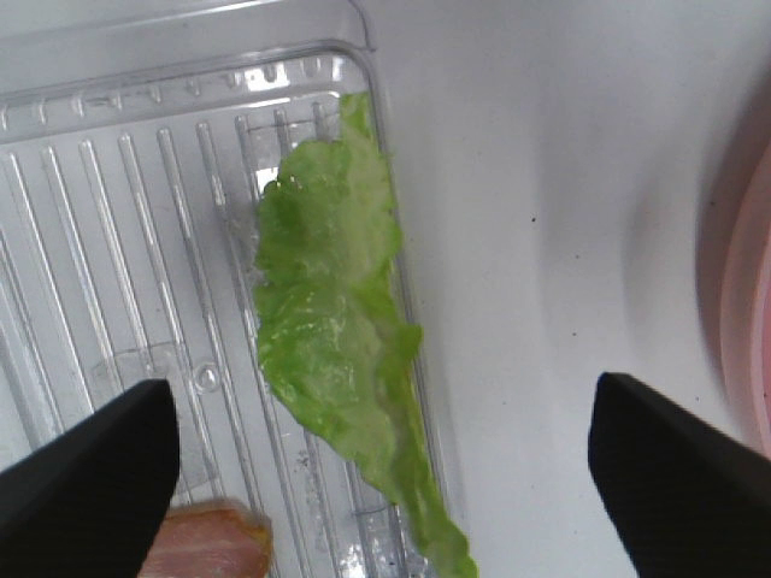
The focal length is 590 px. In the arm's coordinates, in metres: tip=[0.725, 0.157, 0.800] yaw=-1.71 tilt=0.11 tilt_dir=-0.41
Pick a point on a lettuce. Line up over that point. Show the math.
Lettuce: at (331, 326)
Spot straight below the gripper: (374, 328)
Offset right in the image ~ -0.013 m
Offset up in the image ~ -0.001 m
Image right, in the arm's axes = (cos(yaw), sin(yaw)) = (cos(-1.71), sin(-1.71)) = (-0.139, -0.990)
Image up, in the arm's axes = (-sin(yaw), cos(yaw)) = (0.990, -0.139)
Move = offset right * image right + offset up * image up = -0.013 * (-0.139, -0.990) + (-0.001) * (0.990, -0.139) = (0.001, 0.013) m
Goal = tip + move = (0.725, 0.157) + (0.001, 0.013) = (0.726, 0.170) m
Length of the move = sqrt(0.001**2 + 0.013**2) = 0.013 m
Lined up before moving (within 0.02 m)? 0.013 < 0.02, so yes
